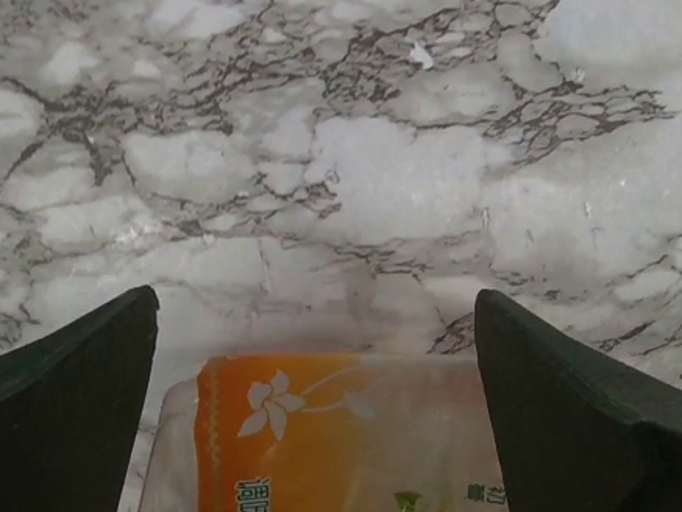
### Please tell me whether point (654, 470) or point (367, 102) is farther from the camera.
point (367, 102)

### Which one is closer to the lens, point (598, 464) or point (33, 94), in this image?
point (598, 464)

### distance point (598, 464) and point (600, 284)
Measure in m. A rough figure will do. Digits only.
0.14

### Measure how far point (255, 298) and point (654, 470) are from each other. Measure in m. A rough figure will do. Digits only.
0.14

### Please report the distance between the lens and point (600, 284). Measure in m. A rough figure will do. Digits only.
0.21

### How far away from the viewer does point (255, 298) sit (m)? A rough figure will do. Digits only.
0.19

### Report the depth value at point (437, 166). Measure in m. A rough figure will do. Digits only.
0.20

